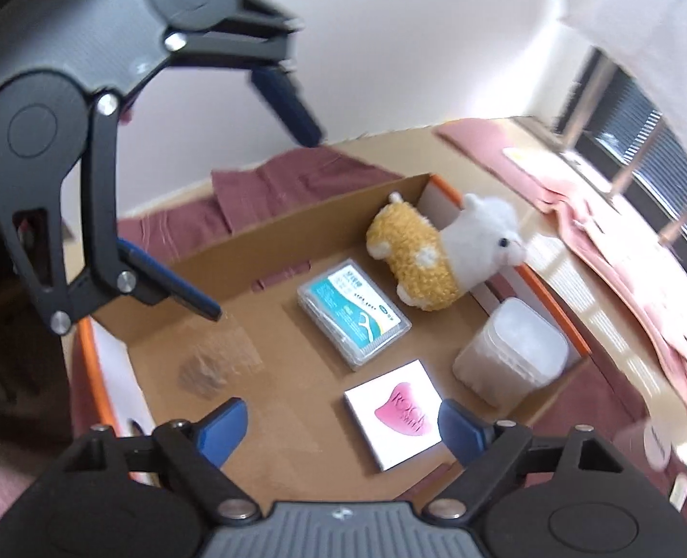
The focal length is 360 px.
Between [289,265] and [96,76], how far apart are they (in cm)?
24.7

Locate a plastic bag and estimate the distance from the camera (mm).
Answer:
[221, 364], 272 mm

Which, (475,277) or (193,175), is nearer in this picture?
(475,277)

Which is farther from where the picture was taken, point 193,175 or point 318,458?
point 193,175

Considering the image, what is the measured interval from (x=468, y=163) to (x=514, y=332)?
0.341 metres

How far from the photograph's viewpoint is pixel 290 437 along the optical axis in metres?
0.247

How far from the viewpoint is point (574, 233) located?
438mm

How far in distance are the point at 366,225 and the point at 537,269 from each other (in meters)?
0.218

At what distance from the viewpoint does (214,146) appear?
1.301 feet

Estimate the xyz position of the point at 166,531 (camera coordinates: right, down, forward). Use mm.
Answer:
(-29, 40, 42)

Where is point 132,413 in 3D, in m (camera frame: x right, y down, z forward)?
(-0.146, 0.089, 0.203)

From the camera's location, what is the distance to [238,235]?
284 millimetres

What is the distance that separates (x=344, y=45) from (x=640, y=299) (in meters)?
0.528

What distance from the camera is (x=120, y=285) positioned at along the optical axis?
124mm

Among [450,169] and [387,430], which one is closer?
[387,430]

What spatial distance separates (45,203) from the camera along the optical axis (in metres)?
0.091

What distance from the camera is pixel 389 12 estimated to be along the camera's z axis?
352 millimetres

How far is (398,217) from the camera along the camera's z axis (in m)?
0.307
